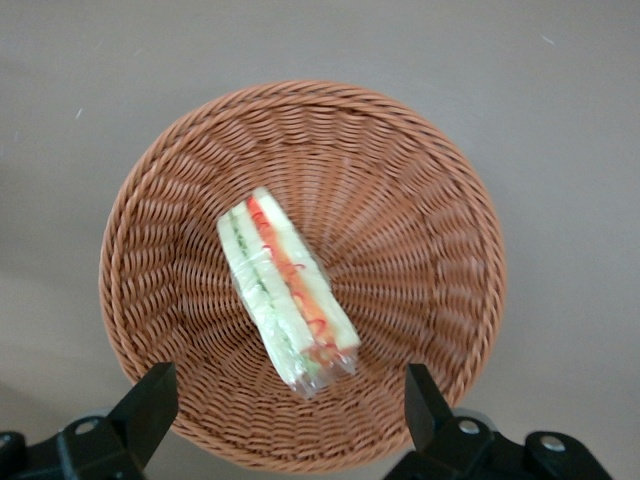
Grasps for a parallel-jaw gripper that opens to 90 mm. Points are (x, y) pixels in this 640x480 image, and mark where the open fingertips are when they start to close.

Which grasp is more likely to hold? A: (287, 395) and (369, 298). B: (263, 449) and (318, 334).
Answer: A

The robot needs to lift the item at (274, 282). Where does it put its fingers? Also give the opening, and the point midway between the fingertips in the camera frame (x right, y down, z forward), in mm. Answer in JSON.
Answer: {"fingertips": [[246, 326], [366, 343]], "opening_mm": 72, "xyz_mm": [-10, 54, 232]}

